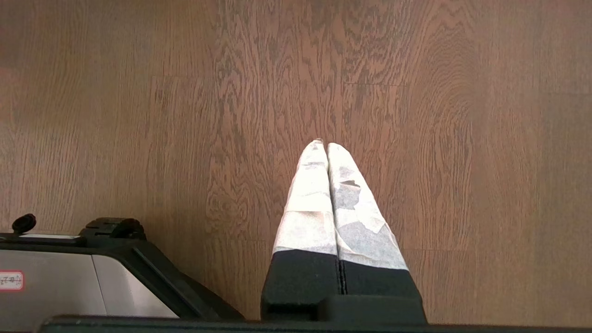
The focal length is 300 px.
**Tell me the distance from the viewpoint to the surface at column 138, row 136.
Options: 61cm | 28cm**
61cm

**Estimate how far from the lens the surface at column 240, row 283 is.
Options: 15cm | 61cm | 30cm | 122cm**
61cm

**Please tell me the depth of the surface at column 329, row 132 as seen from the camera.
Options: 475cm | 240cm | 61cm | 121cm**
61cm

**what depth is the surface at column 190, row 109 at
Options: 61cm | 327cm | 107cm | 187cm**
61cm

